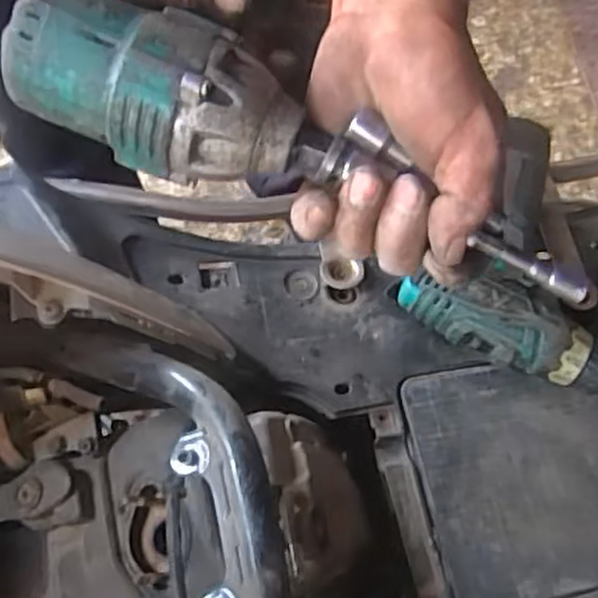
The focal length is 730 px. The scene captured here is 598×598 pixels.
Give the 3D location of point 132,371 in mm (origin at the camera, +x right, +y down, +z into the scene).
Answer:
(-96, 43, 434)

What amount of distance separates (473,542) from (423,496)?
46 mm

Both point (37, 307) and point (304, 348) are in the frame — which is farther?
point (304, 348)

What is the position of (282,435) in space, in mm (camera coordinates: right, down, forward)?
(-10, 86, 458)

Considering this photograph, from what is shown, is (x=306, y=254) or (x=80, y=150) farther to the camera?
(x=80, y=150)

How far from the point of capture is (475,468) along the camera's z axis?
1.689 ft

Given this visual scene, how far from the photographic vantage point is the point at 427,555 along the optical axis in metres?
0.49

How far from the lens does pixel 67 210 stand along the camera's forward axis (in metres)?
0.51

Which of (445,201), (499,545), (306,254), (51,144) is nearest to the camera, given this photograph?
(445,201)

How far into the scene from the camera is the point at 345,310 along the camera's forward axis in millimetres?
558

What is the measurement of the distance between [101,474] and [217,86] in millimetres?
274

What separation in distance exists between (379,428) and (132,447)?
0.17 meters

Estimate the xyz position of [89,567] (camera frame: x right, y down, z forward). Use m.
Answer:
(-0.129, 0.167, 0.459)

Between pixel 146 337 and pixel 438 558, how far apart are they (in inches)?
9.60

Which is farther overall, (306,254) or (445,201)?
(306,254)

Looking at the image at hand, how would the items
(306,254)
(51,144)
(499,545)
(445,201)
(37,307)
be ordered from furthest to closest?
1. (51,144)
2. (306,254)
3. (499,545)
4. (37,307)
5. (445,201)

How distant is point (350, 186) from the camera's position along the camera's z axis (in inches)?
12.36

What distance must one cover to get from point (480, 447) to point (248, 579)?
0.724 ft

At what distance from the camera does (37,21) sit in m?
0.30

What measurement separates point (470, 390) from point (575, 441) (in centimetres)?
8.5

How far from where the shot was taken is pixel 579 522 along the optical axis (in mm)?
507

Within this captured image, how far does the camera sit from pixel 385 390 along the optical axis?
0.53 metres

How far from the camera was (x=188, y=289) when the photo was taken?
536 millimetres
